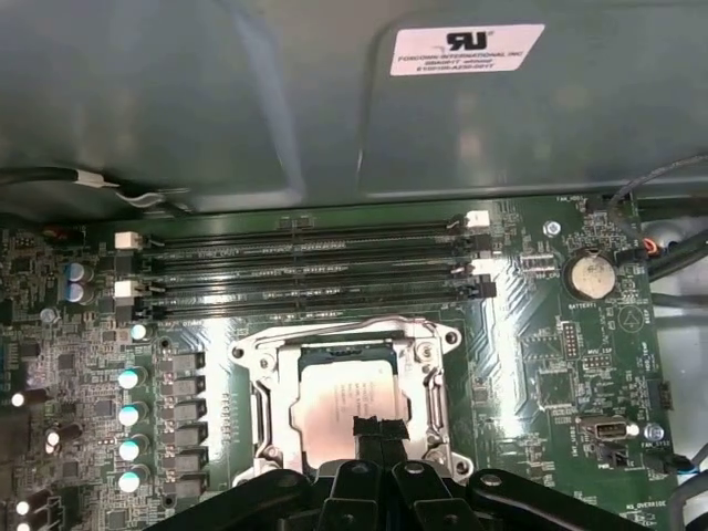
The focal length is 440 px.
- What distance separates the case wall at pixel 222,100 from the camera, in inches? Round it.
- 4 inches
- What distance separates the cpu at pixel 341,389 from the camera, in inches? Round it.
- 7 inches
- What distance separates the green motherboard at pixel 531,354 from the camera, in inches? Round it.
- 8 inches
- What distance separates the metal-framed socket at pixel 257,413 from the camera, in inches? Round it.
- 7 inches
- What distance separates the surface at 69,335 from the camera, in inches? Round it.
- 8 inches
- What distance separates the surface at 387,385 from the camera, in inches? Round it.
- 7 inches
